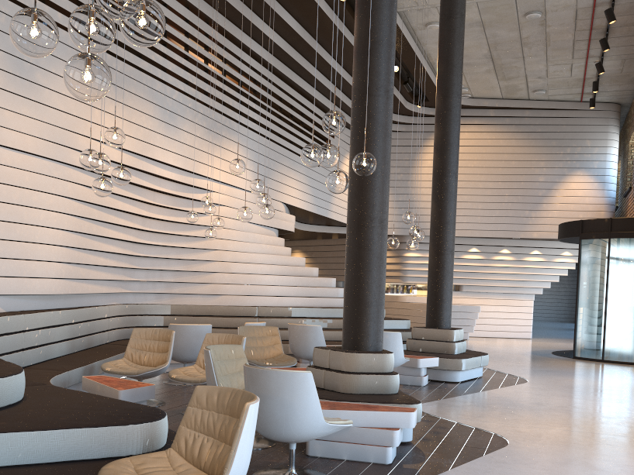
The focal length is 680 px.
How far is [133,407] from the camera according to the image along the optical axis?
3.75 meters

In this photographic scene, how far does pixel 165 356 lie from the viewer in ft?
22.6

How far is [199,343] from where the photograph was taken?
8237 millimetres

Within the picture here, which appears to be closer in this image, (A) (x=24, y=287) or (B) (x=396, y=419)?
(B) (x=396, y=419)

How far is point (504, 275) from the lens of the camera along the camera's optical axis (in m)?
19.2

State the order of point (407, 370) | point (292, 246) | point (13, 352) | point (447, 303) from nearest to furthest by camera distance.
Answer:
point (13, 352) < point (407, 370) < point (447, 303) < point (292, 246)

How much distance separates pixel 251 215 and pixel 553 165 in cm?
1284

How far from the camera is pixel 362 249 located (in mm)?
6146

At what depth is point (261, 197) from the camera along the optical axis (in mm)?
7250

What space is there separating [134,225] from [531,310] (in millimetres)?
13486

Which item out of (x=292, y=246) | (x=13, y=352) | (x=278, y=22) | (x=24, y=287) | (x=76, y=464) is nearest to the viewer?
(x=76, y=464)

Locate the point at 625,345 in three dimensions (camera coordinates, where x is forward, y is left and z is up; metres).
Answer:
(13.14, -5.82, -2.07)

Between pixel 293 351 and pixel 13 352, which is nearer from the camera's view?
pixel 13 352

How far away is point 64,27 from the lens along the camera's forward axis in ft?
24.7

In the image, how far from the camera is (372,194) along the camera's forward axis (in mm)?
6173

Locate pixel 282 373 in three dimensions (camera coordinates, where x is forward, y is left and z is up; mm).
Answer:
(4097, 211, -825)

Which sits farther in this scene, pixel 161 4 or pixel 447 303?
pixel 447 303

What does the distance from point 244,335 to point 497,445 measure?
353 cm

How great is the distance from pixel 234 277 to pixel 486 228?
9.09 metres

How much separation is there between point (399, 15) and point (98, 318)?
7.65 meters

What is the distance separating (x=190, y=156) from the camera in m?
10.0

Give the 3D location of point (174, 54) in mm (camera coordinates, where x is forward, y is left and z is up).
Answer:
(9639, 1958, 2499)

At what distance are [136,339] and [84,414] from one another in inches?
148
